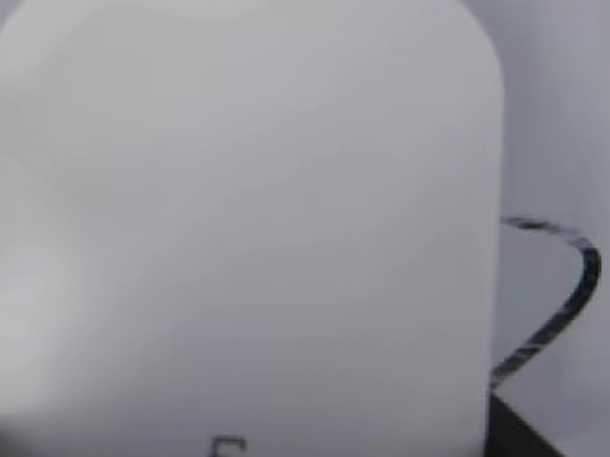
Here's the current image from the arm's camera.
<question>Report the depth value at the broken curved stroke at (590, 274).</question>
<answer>about 13.1 cm</answer>
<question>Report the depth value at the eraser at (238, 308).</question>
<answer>about 10.6 cm</answer>
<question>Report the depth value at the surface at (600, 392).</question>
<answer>about 13.2 cm</answer>
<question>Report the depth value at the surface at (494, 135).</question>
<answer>about 10.6 cm</answer>
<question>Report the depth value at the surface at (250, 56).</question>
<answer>about 10.4 cm</answer>
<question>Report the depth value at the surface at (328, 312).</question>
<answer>about 10.6 cm</answer>
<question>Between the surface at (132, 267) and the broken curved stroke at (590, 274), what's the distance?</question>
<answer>about 6.9 cm</answer>
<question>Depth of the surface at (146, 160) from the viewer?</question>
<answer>about 10.4 cm</answer>
